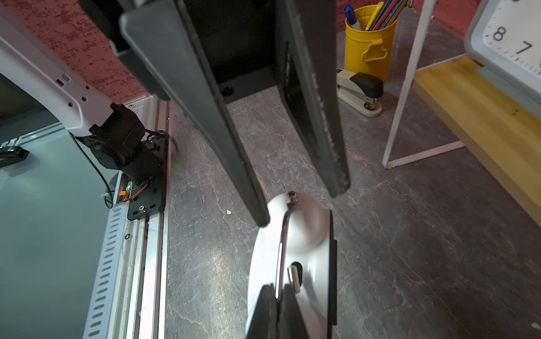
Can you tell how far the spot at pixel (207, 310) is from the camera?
I'd say 30.9 centimetres.
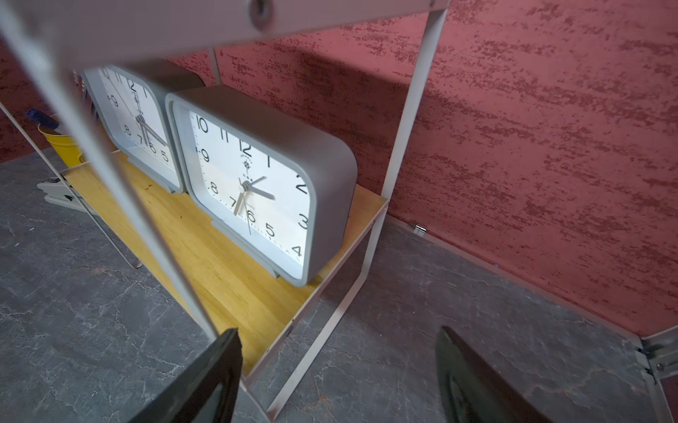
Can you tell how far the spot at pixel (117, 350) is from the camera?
I'd say 28.4 centimetres.
